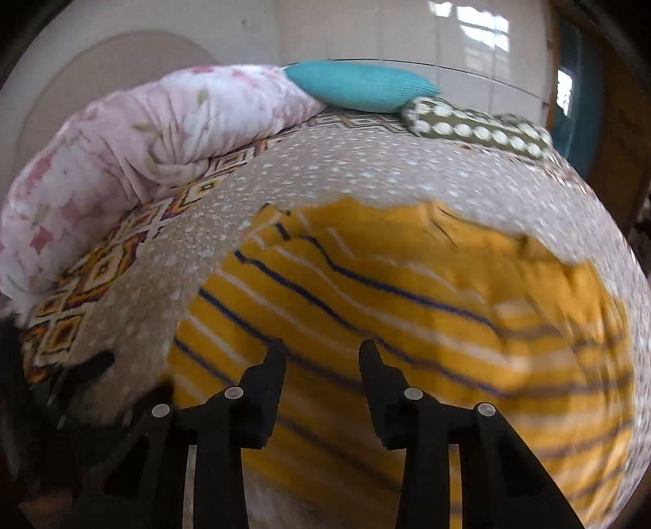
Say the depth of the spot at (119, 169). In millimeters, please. Close to 310 millimeters.
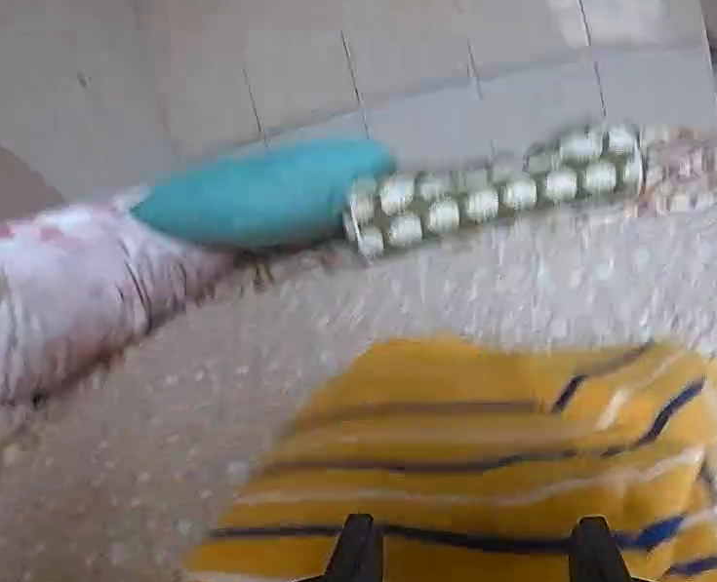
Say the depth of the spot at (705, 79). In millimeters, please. Close to 1844 millimeters.
